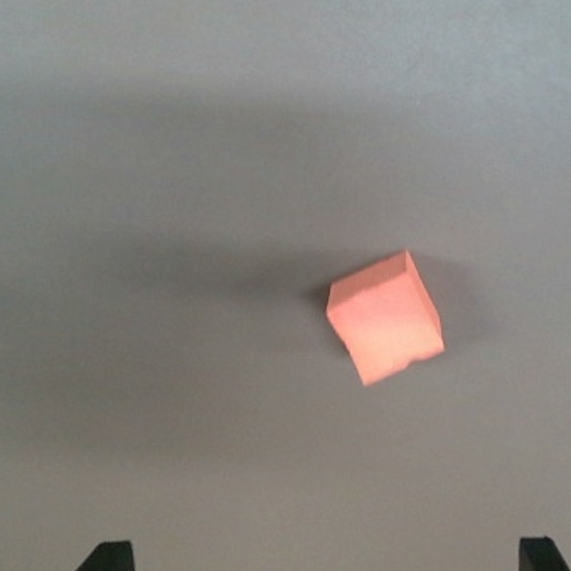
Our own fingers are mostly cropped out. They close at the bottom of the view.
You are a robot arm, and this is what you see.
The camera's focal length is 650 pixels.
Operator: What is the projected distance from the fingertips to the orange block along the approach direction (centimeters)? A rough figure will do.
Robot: 28 centimetres
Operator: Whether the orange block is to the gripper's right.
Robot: yes
